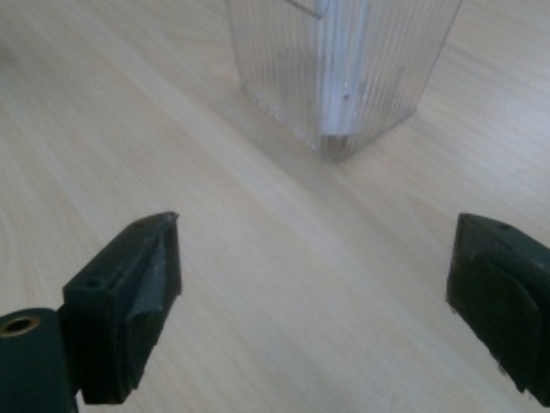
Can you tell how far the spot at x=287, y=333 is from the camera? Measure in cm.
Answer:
17.8
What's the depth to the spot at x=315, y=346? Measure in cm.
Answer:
17.4
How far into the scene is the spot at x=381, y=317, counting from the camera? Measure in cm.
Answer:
18.1
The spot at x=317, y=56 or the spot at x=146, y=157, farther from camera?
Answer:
spot at x=146, y=157
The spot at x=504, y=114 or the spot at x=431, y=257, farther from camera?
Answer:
spot at x=504, y=114
